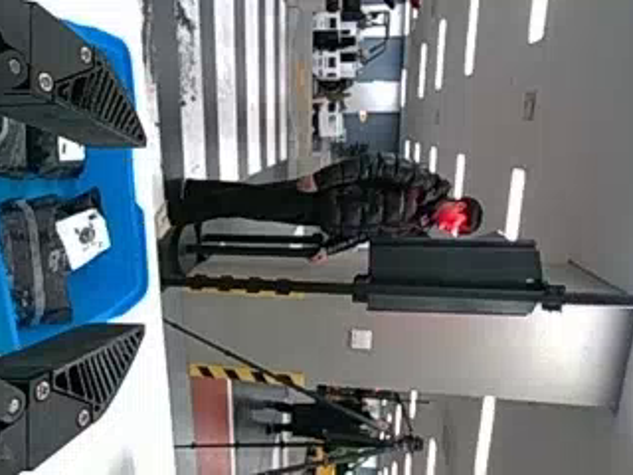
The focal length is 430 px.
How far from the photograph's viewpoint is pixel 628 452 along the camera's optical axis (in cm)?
255.5

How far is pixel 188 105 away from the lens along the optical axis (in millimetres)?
2748

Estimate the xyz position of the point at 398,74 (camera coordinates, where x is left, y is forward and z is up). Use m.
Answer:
(-1.664, 8.847, 3.345)

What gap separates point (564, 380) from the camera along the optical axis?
2669 millimetres

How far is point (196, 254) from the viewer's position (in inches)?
114.61

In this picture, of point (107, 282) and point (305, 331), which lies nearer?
point (107, 282)

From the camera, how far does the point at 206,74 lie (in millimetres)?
3054

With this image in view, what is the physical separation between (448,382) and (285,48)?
5.027 meters

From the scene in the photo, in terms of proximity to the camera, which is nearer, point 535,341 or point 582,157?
point 535,341

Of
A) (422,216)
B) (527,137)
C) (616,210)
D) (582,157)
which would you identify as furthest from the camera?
(527,137)

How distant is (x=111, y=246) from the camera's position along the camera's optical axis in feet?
1.752

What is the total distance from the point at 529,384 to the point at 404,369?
29.49 inches

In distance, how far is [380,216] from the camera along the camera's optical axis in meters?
2.443

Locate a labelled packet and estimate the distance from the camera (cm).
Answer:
(40, 262), 41.4 cm

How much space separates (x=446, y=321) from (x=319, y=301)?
2.554 feet

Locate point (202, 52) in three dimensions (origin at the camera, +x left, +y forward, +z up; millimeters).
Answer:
(802, 2950, 1303)

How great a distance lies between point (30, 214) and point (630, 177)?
321.2 cm

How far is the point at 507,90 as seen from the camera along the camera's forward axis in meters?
4.860
